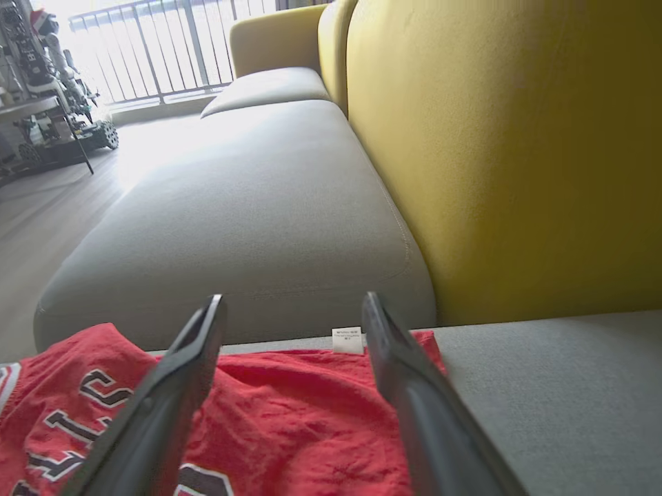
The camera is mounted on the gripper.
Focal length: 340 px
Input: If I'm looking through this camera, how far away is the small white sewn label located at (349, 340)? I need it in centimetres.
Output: 34.0 cm
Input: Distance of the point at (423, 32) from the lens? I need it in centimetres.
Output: 47.3 cm
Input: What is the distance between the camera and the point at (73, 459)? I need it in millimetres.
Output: 213 mm
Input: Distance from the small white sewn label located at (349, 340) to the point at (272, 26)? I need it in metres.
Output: 2.227 m
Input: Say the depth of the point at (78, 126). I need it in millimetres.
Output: 2209 mm
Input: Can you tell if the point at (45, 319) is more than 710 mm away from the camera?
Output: No
